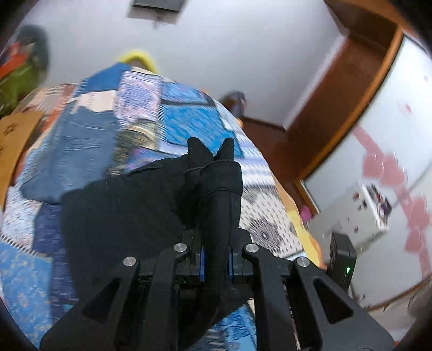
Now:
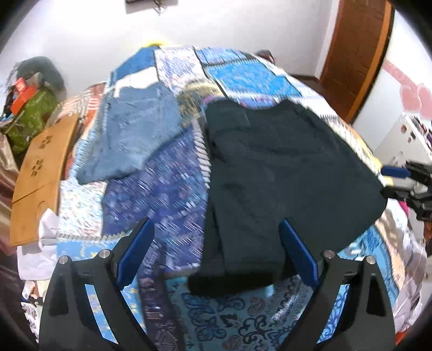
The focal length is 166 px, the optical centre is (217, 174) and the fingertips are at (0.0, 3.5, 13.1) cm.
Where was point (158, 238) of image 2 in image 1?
[63, 273]
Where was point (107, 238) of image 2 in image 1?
[34, 253]
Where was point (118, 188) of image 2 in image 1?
[48, 214]
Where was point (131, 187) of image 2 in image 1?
[57, 217]
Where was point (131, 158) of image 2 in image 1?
[63, 189]
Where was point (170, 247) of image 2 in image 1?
[68, 283]
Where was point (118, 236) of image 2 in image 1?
[41, 256]
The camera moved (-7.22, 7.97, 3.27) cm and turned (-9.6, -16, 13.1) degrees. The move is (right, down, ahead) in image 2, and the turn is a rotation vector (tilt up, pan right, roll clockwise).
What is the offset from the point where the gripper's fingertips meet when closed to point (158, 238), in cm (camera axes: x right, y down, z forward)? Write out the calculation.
In image 1: (63, 273)
Lens distortion: too large to triangulate
Estimated depth: about 16.0 cm
Right of the camera: about -6.2 cm
Down from the camera: about 6.8 cm
Offset = (right, down, depth) - fingertips = (-6.2, 6.8, 16.0) - (0.0, 3.5, 13.1) = (-6.2, 3.3, 2.9) cm
Would the fingertips close on that exact spot? no
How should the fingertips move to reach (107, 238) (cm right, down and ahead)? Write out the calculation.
In image 1: (34, 253)
Lens distortion: too large to triangulate
Estimated depth: about 20.1 cm
Right of the camera: about -16.8 cm
Down from the camera: about 9.7 cm
Offset = (right, down, depth) - fingertips = (-16.8, 9.7, 20.1) - (0.0, 3.5, 13.1) = (-16.8, 6.2, 7.0) cm
Would the fingertips close on that exact spot? no
